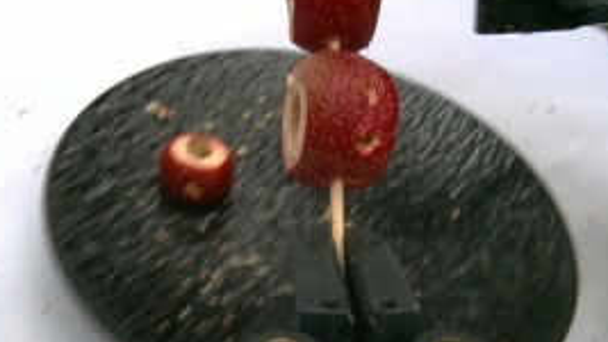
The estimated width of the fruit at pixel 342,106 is 0.022 metres.
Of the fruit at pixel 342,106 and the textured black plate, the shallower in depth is the fruit.
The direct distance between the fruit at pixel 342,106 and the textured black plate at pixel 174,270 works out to 0.102 metres.
